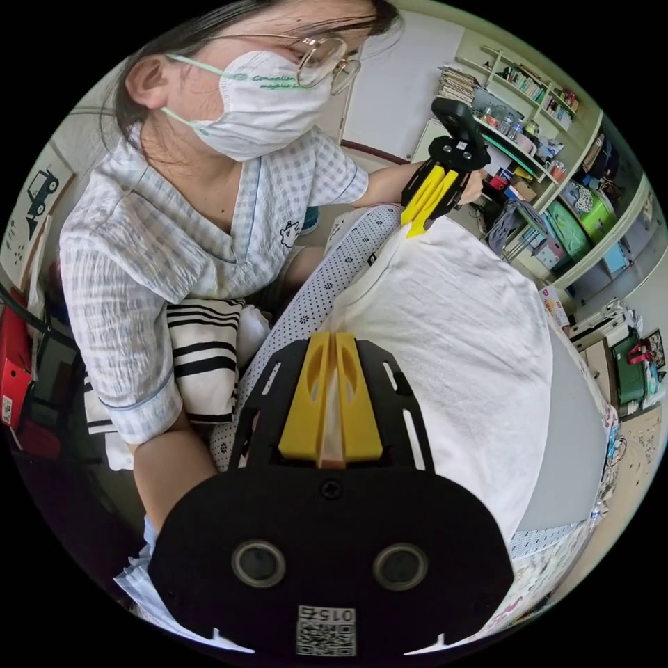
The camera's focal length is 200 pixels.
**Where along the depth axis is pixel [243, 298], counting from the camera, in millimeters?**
Estimated at 328 millimeters.

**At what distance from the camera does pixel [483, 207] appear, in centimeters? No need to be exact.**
Close to 148 centimeters.

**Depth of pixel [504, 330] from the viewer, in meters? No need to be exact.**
Somewhere near 0.24 meters.

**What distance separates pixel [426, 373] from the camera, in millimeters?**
Somewhere near 206 millimeters.

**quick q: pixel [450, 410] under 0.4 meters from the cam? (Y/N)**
Y

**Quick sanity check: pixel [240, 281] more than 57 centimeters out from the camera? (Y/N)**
N

